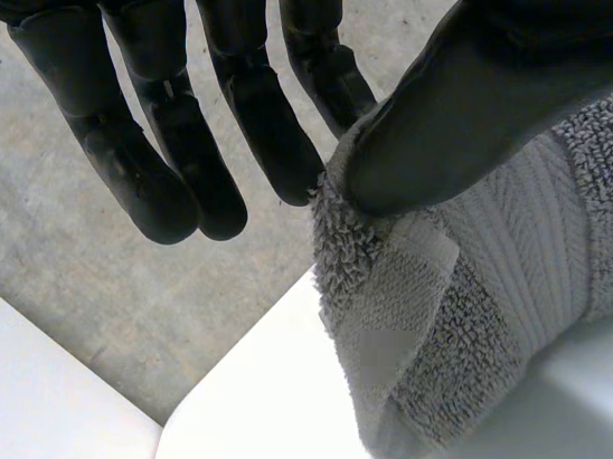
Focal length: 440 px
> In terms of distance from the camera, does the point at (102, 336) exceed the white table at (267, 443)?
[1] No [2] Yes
[2] Yes
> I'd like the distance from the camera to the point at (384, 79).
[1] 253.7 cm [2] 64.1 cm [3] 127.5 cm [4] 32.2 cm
[2] 64.1 cm
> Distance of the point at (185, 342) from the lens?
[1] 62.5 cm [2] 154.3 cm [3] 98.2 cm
[1] 62.5 cm
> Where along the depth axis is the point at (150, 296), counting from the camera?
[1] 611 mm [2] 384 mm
[1] 611 mm
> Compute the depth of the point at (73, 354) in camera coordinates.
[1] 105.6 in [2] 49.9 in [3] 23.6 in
[3] 23.6 in
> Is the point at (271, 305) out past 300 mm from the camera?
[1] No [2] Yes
[2] Yes
